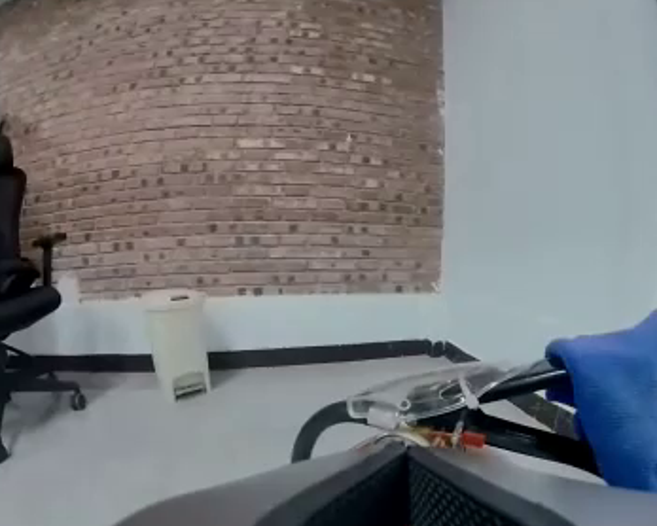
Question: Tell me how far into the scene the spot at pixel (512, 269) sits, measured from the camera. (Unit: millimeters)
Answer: 937 mm.

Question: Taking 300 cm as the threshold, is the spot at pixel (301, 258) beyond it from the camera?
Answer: No

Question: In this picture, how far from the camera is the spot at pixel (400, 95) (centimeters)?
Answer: It's roughly 145.9 cm from the lens.

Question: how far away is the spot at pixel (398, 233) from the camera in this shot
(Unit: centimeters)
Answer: Somewhere near 147.4 cm.

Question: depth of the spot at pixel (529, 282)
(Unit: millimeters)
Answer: 842 mm.

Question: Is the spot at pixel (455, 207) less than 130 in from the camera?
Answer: Yes

